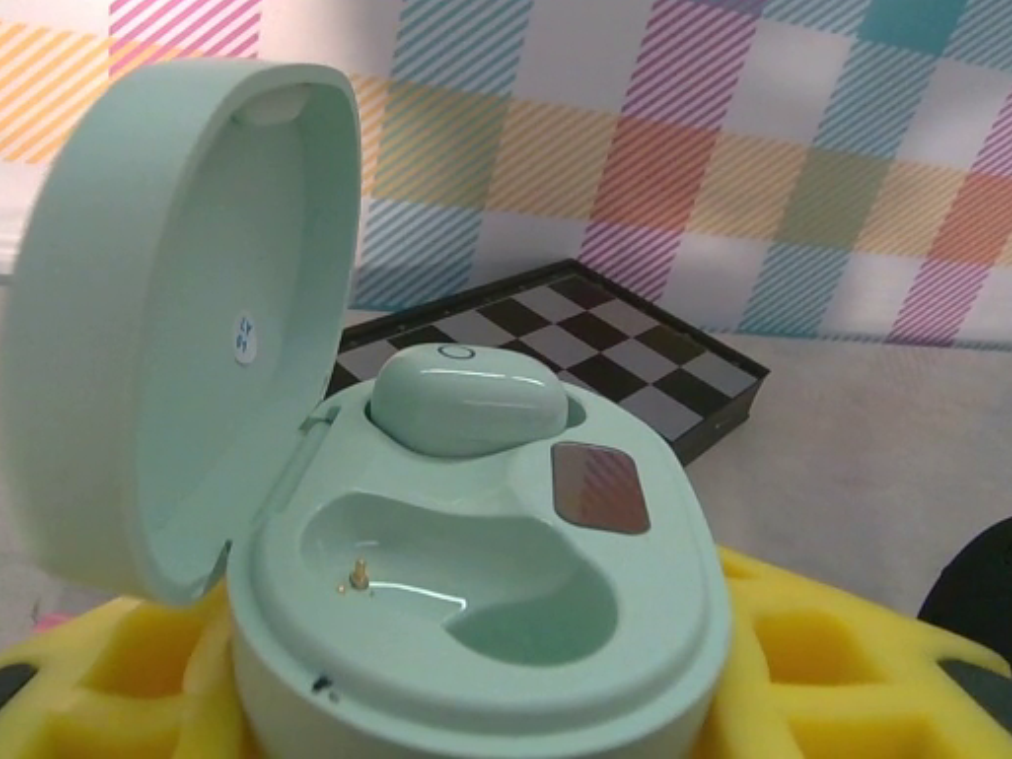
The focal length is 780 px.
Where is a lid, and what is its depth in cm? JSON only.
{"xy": [214, 353], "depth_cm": 7.6}
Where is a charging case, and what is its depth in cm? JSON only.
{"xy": [523, 600], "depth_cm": 6.3}
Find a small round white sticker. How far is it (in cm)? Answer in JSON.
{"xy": [243, 330], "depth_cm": 8.3}
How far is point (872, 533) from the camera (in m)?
0.472
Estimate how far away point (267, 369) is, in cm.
9.0
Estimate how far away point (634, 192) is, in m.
0.615
